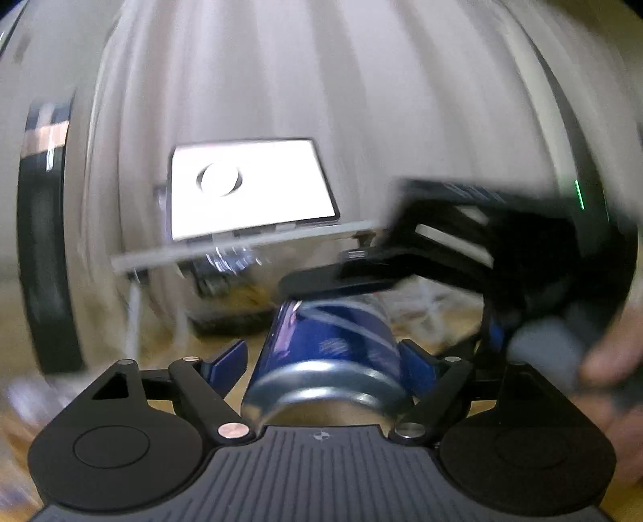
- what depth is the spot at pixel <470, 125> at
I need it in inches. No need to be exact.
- 30 inches
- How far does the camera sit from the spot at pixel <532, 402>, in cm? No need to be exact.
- 6 centimetres
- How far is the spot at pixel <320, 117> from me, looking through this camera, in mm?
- 725 millimetres
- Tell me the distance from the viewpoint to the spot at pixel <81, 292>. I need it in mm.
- 419 millimetres
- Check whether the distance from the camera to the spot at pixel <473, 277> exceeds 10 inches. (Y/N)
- N
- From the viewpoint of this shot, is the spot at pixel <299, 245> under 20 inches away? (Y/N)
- N
